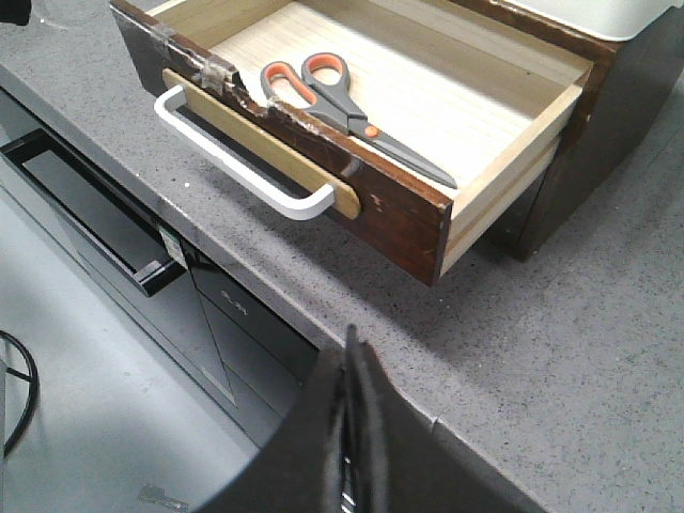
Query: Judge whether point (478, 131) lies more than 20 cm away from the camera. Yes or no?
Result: yes
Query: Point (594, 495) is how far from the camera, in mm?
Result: 355 mm
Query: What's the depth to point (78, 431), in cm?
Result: 126.6 cm
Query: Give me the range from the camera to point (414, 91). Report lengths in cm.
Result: 43.9 cm
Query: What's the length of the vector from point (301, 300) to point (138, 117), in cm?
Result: 32.4 cm
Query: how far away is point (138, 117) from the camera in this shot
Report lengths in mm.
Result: 615 mm
